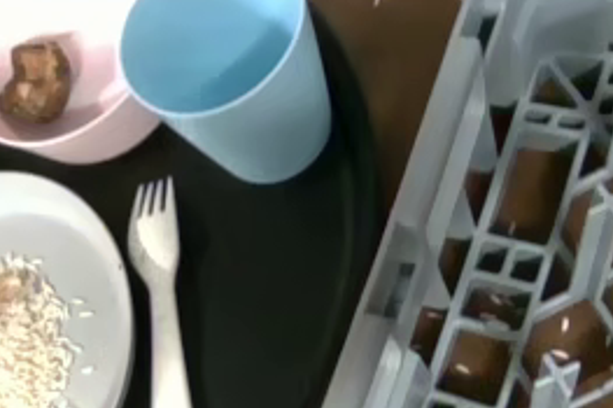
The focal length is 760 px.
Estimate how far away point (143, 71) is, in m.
0.307
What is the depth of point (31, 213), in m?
0.394
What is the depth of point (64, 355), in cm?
36.4
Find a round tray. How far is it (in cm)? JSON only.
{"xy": [280, 241], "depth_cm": 34.7}
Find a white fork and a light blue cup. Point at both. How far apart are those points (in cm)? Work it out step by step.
White fork: pixel (154, 217), depth ~ 36.1 cm
Light blue cup: pixel (222, 68), depth ~ 34.0 cm
Difference across the image ~ 7.3 cm
Depth difference = 36.1 - 34.0 = 2.1 cm
Distance = sqrt(difference across the image**2 + depth difference**2) = sqrt(7.3**2 + 2.1**2) = 7.6 cm
